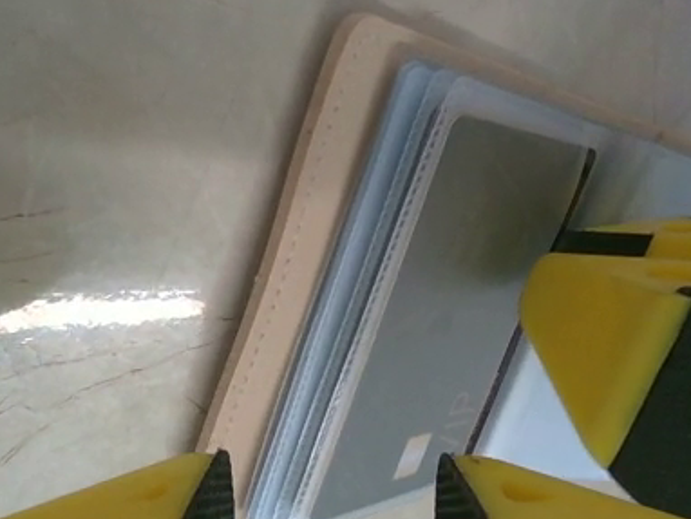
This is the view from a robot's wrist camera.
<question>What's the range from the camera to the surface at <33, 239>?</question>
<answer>99 mm.</answer>
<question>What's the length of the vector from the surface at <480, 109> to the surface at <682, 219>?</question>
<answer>64 mm.</answer>
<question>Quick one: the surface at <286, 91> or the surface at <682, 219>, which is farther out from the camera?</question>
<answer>The surface at <682, 219>.</answer>
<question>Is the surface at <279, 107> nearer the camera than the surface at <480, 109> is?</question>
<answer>Yes.</answer>
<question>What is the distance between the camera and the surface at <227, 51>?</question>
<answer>103 mm.</answer>
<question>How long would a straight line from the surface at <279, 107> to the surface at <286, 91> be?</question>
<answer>3 mm.</answer>
